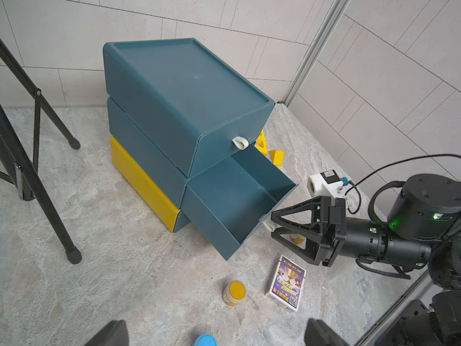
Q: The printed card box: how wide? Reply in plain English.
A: Roughly 63 mm.
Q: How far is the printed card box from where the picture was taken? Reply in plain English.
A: 422 mm from the camera.
